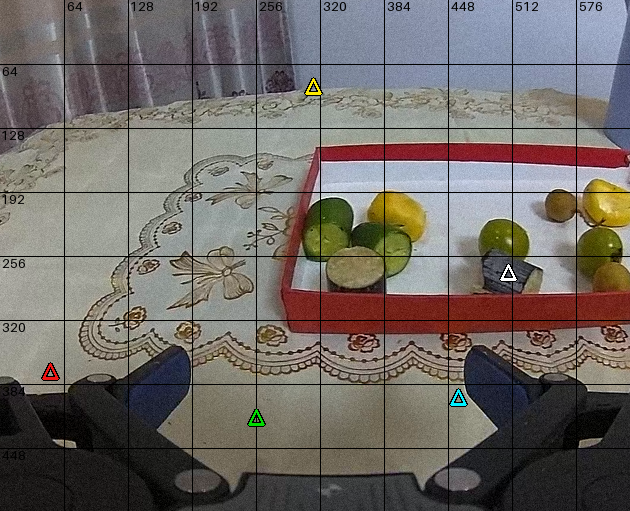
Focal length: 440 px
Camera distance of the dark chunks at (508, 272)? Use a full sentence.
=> From the viewpoint of this photo, the dark chunks at (508, 272) are 22.8 centimeters away.
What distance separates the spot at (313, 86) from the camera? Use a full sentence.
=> The spot at (313, 86) is at a depth of 133.9 centimeters.
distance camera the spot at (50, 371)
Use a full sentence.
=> The distance from the camera to the spot at (50, 371) comes out to 23.6 centimeters.
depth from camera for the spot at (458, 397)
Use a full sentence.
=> The spot at (458, 397) sits 20.9 centimeters from the camera.
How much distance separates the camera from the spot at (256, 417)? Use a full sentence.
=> Relative to the camera, the spot at (256, 417) sits at a depth of 20.9 centimeters.
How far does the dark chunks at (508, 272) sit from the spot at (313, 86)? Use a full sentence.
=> Going straight from the spot at (313, 86) to the dark chunks at (508, 272) covers 124.4 centimeters.
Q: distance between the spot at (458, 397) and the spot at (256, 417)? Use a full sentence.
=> The distance of the spot at (458, 397) from the spot at (256, 417) is about 10.2 centimeters.
